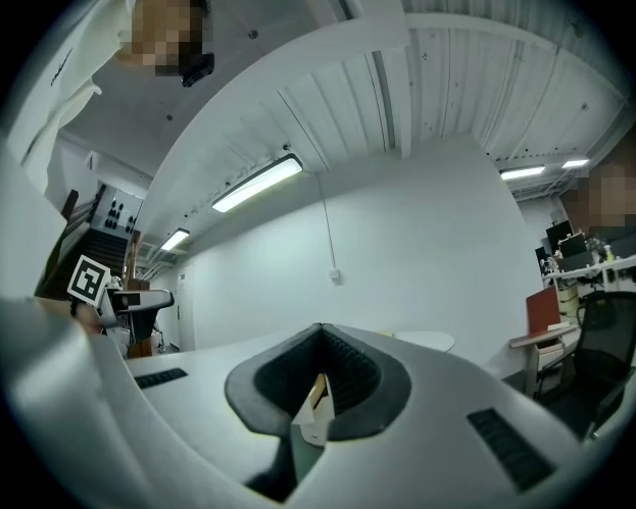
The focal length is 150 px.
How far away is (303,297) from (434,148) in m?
2.16

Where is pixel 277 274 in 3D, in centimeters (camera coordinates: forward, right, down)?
(180.3, -48.6, 24.3)

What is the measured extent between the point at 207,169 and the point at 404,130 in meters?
2.15

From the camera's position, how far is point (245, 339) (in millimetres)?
1857

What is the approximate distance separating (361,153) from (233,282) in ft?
8.12

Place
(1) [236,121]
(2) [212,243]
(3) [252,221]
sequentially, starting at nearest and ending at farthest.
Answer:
(1) [236,121] → (3) [252,221] → (2) [212,243]

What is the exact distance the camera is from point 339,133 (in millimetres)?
1301

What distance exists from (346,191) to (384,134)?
750mm

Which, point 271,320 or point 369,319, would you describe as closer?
point 369,319

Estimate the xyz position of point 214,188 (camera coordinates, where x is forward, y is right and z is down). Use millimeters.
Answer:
(1802, -1415, -898)

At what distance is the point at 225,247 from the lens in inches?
97.07

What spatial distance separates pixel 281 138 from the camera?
130.4 centimetres

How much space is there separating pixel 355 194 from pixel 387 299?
1.09 meters

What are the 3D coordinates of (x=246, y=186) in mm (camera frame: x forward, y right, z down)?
(1400, -720, -682)

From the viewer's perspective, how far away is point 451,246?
104.1 cm

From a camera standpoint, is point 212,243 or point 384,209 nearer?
point 384,209

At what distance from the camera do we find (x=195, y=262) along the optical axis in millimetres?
3002

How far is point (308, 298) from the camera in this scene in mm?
1551

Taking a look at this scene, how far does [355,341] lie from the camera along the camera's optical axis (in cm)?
8.2

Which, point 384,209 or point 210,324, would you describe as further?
point 210,324

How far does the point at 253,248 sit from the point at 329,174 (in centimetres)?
140.9

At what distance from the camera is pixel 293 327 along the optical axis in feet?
5.12

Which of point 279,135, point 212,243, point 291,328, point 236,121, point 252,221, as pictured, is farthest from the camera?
point 212,243
